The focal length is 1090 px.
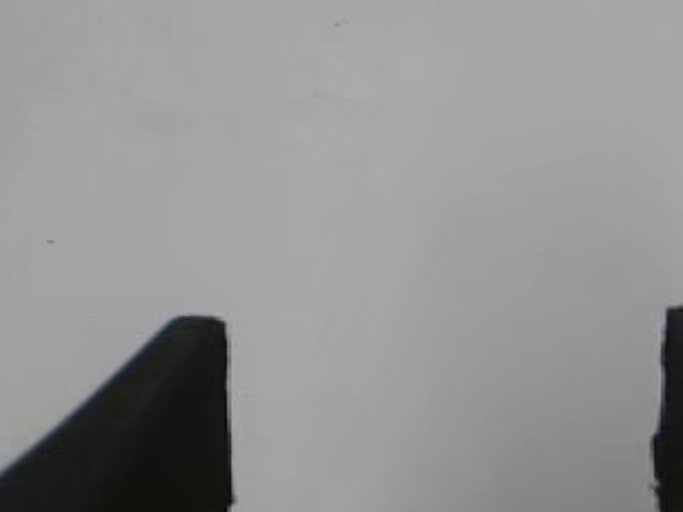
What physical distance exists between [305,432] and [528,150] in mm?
137

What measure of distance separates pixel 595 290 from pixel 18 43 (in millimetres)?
251

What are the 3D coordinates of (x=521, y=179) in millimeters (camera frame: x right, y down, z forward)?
(68, -29, 406)

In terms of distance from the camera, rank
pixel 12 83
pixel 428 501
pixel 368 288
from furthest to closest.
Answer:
pixel 12 83 → pixel 368 288 → pixel 428 501

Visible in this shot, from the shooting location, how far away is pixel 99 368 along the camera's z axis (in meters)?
0.376

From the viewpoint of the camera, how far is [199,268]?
0.394 m

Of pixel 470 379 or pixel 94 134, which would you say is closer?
pixel 470 379

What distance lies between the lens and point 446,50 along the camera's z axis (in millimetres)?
442

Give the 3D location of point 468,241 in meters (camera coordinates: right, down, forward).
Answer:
(0.046, -0.005, 0.392)

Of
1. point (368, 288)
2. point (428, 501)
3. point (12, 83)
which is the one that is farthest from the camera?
point (12, 83)

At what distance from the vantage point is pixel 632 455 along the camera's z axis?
0.347 meters

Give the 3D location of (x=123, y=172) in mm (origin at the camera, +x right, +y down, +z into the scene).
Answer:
(-80, -31, 417)

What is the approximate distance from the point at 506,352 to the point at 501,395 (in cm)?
1.5

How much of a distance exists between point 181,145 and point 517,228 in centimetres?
13.2

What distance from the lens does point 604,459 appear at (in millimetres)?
347

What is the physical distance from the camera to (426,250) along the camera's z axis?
1.284 ft

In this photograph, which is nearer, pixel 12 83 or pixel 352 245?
pixel 352 245

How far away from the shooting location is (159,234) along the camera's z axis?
402 mm

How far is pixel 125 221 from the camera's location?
40.6cm

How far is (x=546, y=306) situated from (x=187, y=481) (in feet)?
0.931

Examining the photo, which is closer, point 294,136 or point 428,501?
point 428,501

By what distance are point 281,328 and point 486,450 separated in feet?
0.266

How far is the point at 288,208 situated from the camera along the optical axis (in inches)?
15.94
